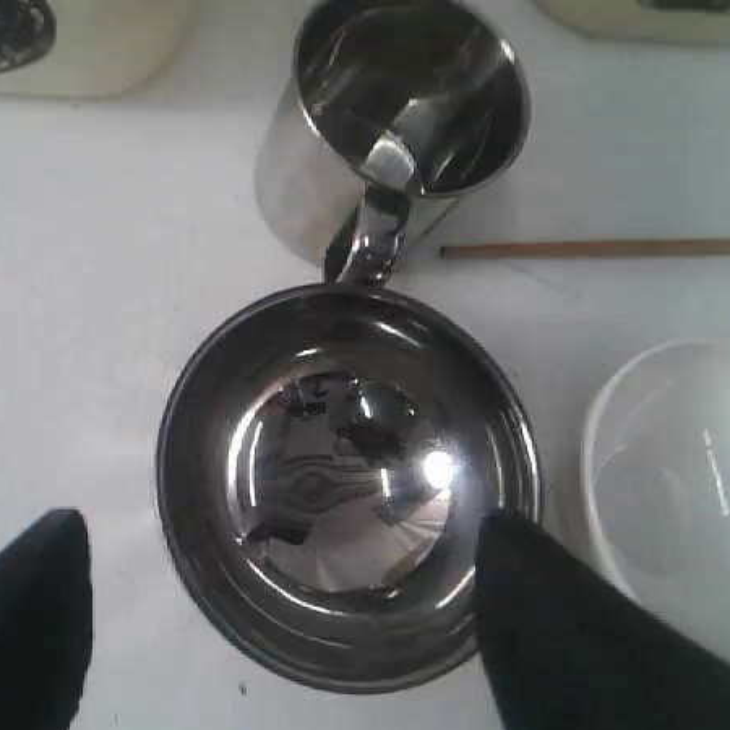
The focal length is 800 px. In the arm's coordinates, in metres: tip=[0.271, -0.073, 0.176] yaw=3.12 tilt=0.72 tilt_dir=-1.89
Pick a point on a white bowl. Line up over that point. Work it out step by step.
White bowl: at (690, 433)
Going straight down, the gripper lands at: (158, 597)
Offset right in the image ≈ 0.203 m
Offset up in the image ≈ 0.062 m
Image right, in the arm's axes = (cos(yaw), sin(yaw)) = (cos(3.12), sin(3.12)) = (-1.000, 0.022)
Image up, in the arm's axes = (-sin(yaw), cos(yaw)) = (-0.022, -1.000)
Move = offset right · image right + offset up · image up = 0.203 · (-1.000, 0.022) + 0.062 · (-0.022, -1.000) = (-0.204, -0.058) m
Goal = tip + move = (0.271, -0.073) + (-0.204, -0.058) = (0.067, -0.131) m
Distance to move = √((-0.204)² + (-0.058)²) = 0.212 m
Lined up already (within 0.02 m)? 0.212 ≥ 0.02, so no
